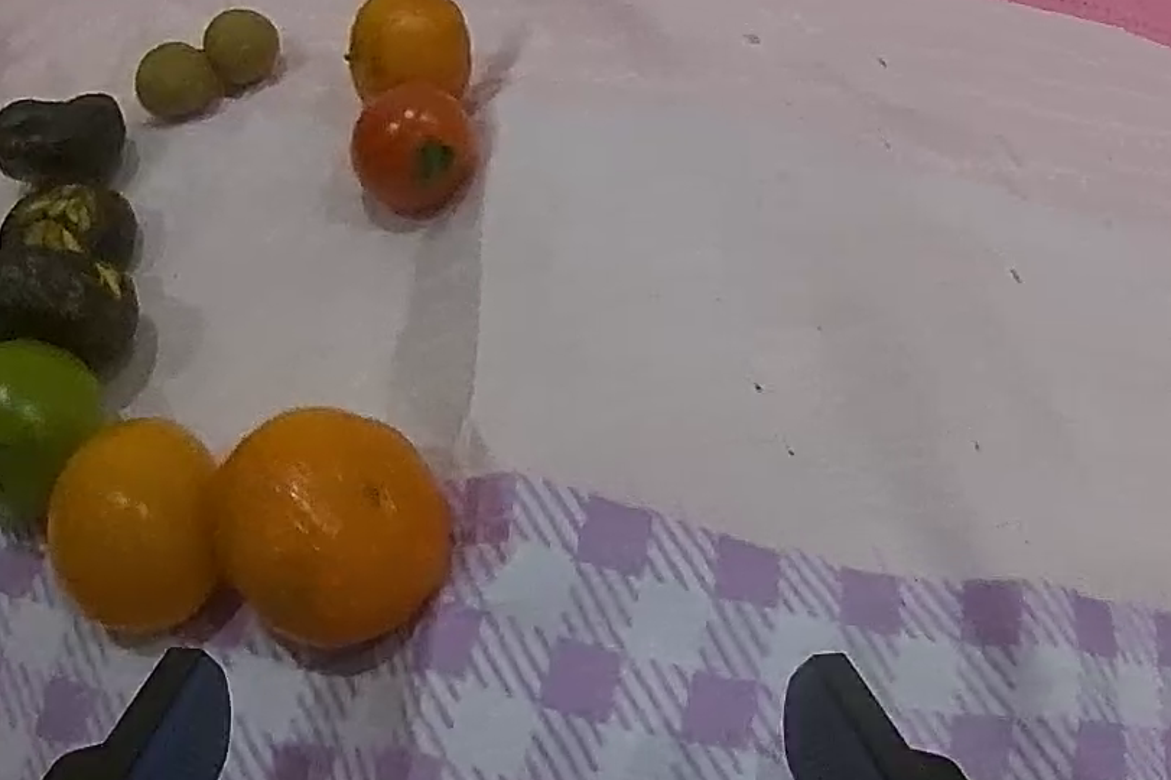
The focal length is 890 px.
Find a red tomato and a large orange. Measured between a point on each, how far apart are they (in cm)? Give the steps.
Red tomato: at (415, 140), depth ≈ 19.9 cm
Large orange: at (335, 519), depth ≈ 14.0 cm
Gap in the image plane ≈ 8.1 cm
Depth gap = 19.9 − 14.0 = 5.9 cm
Straight-line distance = √(gap in the image plane² + depth gap²) = √(8.1² + 5.9²) = 10.0 cm
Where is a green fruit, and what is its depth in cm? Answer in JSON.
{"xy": [22, 402], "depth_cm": 15.8}
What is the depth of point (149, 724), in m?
0.10
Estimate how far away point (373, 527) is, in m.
0.14
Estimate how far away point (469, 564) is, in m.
0.15
